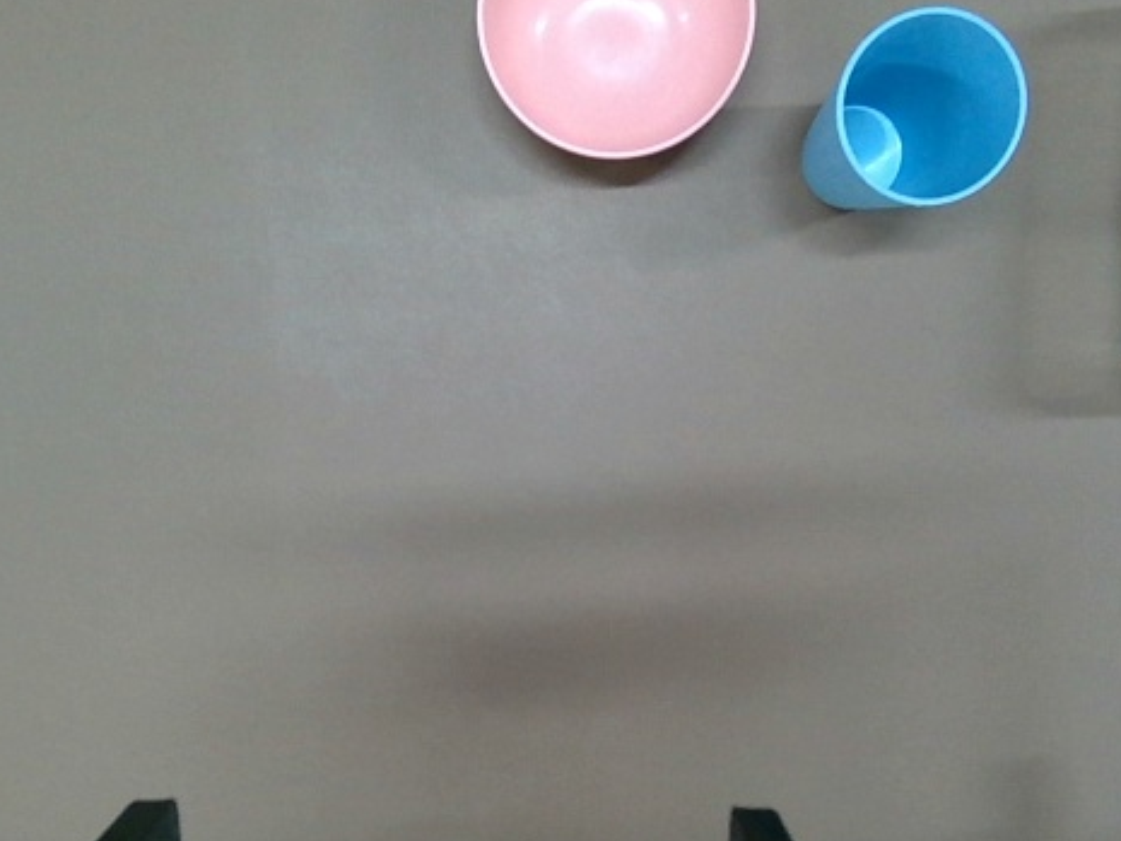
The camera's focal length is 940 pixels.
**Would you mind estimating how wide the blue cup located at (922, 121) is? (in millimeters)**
Maybe 86 millimeters.

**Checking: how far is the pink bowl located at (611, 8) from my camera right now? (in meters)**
It's 0.484 meters away.

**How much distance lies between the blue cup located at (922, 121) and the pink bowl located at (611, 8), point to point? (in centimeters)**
I get 17.1 centimeters.

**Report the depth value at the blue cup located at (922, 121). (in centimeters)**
I'd say 47.6 centimeters.

